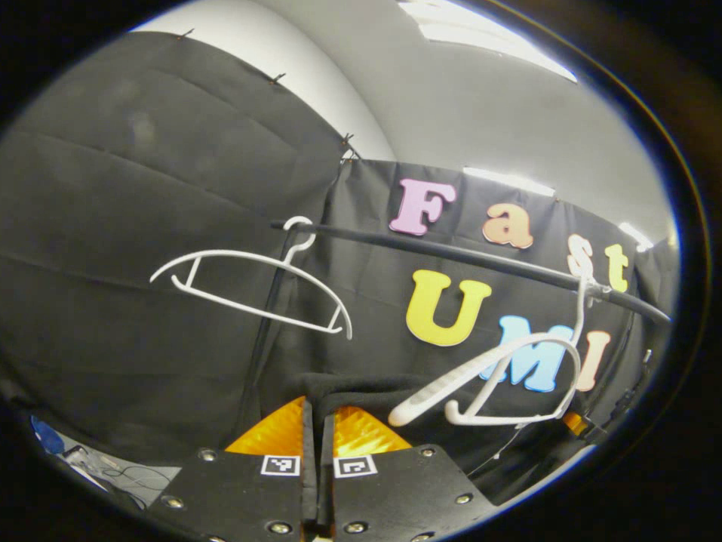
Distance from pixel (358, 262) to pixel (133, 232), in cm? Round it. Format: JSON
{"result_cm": 91}
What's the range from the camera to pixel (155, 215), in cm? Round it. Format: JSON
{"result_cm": 52}
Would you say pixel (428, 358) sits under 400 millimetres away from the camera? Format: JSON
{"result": false}
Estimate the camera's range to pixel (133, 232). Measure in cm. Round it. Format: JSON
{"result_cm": 47}
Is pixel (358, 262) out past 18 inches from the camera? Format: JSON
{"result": true}
